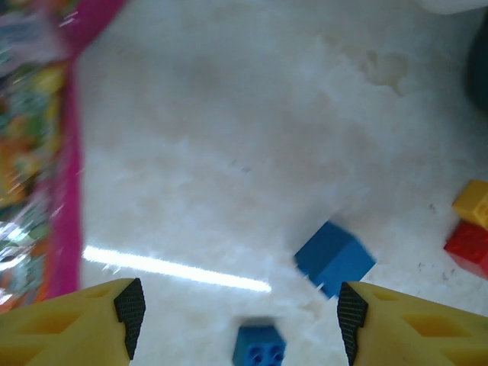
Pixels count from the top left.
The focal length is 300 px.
Along the horizontal axis of the image, is the yellow lego at x=473, y=202 left or right of the colourful candy bag at x=34, y=152?
A: left
B: right
B
In terms of the image's left and right, which way does the blurred blue lego at x=335, y=258 go to reach the colourful candy bag at x=34, y=152?
A: left
B: right
A
Relative to the yellow lego at x=473, y=202, where is the red lego at x=469, y=248 along the camera's left/right, up/down and forward/back axes?
A: 0.2 centimeters left, then 4.0 centimeters down, then 0.2 centimeters forward
B: 0.2 centimeters left, then 4.0 centimeters up, then 0.2 centimeters forward
A
The blurred blue lego at x=335, y=258 doesn't move. Which direction in the frame, up or down, does the yellow lego at x=473, y=202 have to travel to reach it?
A: up
B: down
B
